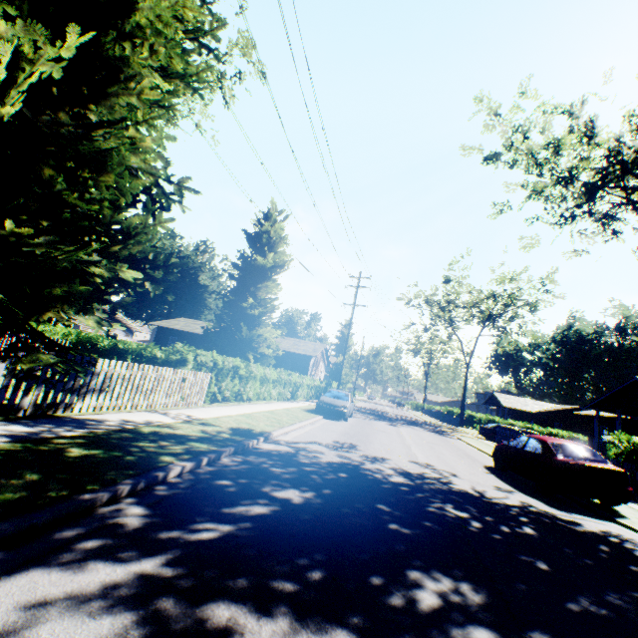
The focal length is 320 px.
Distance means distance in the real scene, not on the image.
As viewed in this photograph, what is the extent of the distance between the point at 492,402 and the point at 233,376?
5779cm

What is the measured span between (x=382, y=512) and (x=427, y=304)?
4443cm

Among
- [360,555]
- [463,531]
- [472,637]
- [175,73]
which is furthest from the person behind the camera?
[175,73]

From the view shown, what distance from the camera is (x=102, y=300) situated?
19.3 ft

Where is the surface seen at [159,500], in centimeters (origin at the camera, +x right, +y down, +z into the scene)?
(-198, 226, 396)

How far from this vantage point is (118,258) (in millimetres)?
5980

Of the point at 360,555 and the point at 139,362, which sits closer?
the point at 360,555

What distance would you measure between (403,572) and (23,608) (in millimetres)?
3285

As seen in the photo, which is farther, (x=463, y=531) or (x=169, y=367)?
(x=169, y=367)

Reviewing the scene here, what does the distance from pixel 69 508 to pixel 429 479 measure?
7561 millimetres

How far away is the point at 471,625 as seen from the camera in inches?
112

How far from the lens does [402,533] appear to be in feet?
14.7

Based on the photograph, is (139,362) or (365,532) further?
(139,362)

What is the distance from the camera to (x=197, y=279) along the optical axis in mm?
54781

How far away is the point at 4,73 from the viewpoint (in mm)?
3641

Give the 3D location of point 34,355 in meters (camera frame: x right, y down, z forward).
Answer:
(-4.13, 0.53, 4.63)

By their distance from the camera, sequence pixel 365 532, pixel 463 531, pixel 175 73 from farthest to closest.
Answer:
1. pixel 175 73
2. pixel 463 531
3. pixel 365 532

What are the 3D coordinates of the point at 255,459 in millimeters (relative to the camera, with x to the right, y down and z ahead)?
(-1334, 2952, 6723)

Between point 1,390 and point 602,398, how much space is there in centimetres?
3402

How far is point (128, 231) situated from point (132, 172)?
5.17 ft

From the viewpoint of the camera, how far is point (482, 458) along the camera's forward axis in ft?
49.7

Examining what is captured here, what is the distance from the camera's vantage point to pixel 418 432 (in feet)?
70.5

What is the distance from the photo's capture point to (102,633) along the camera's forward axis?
202 centimetres
